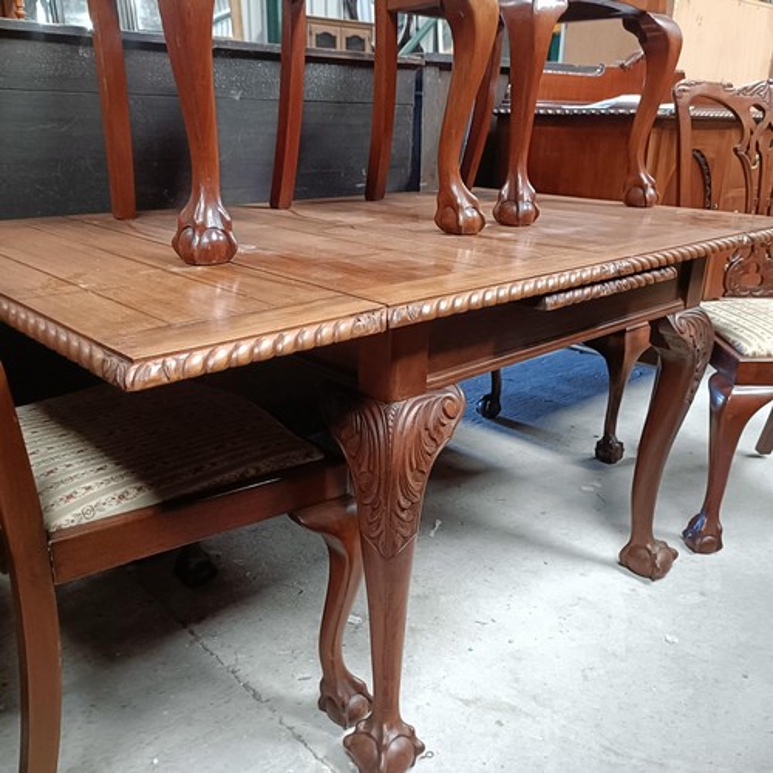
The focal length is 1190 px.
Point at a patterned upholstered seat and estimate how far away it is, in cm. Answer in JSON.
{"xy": [150, 449], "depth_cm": 172.9}
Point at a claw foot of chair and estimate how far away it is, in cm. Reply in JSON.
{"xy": [204, 235], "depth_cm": 166.9}
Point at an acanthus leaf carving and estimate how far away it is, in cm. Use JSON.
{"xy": [393, 458], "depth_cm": 163.6}
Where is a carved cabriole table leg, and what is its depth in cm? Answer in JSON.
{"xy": [664, 429], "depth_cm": 226.6}
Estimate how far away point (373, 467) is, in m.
1.654
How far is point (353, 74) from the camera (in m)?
2.584
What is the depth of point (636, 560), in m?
2.392
